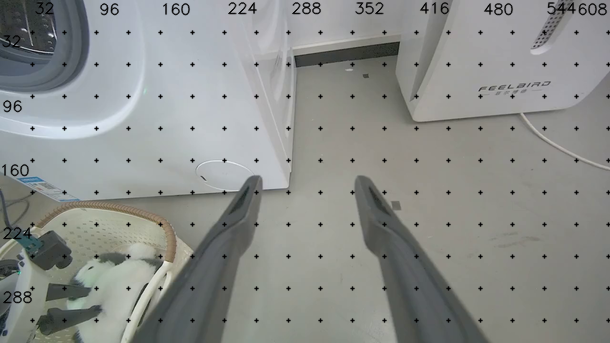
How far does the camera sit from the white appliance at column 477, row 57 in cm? Around 41.6 cm
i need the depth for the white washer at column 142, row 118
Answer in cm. Around 33.6 cm
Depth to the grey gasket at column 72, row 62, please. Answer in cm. Around 28.4 cm
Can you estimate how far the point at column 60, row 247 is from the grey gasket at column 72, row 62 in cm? Around 23.2 cm
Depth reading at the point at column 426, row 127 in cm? Around 57.2 cm
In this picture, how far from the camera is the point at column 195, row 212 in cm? Around 52.5 cm
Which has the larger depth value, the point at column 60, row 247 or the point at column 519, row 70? The point at column 519, row 70
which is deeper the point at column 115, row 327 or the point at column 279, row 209 The point at column 279, row 209
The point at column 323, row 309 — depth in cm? Around 38.6 cm
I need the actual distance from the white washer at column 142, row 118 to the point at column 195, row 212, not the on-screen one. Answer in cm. Around 25.5 cm
